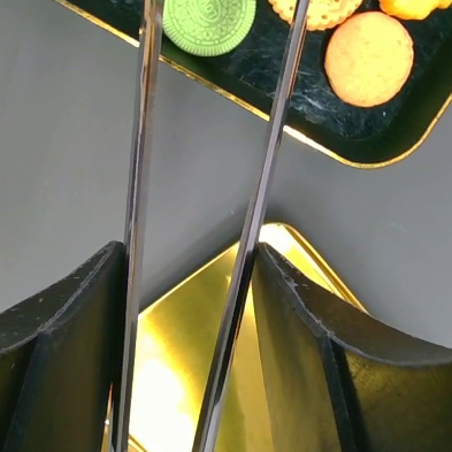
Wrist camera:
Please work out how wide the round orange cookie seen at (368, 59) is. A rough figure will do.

I'd put it at 4 cm.

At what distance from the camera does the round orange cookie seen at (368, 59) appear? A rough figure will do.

Its depth is about 21 cm.

